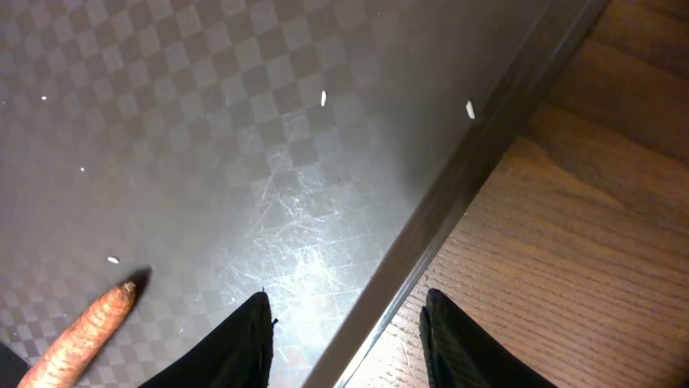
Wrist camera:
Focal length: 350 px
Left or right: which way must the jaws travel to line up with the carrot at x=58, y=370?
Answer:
For the carrot at x=58, y=370, it's left.
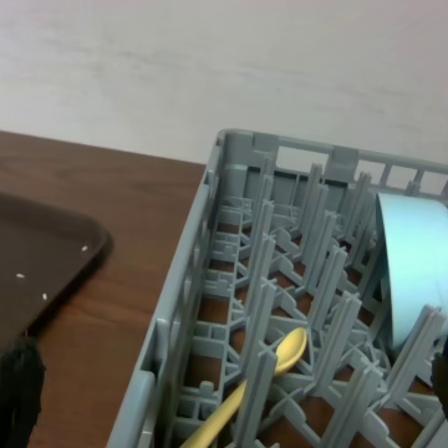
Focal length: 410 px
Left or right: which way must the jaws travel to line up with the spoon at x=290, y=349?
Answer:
For the spoon at x=290, y=349, it's right.
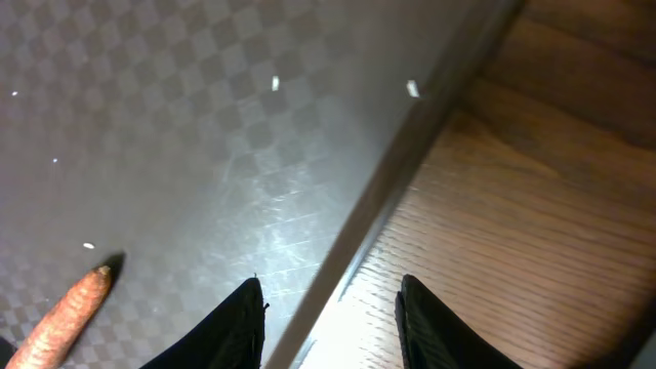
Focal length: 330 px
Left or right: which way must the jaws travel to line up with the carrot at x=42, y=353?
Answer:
For the carrot at x=42, y=353, it's left.
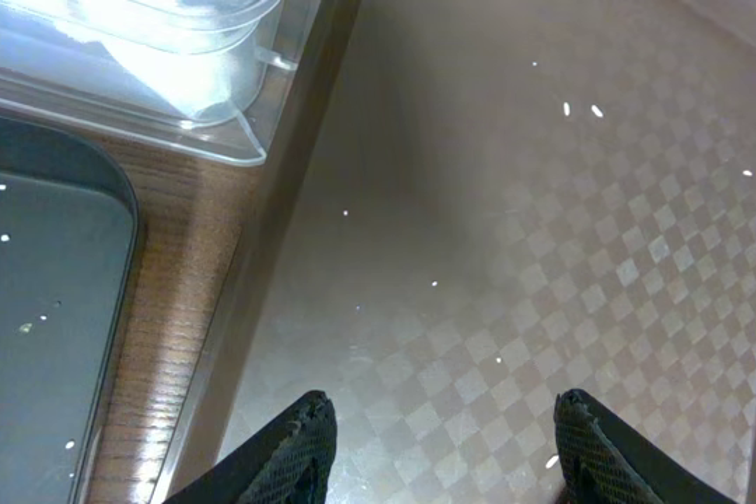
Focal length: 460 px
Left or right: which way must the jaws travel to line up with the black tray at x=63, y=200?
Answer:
For the black tray at x=63, y=200, it's left.
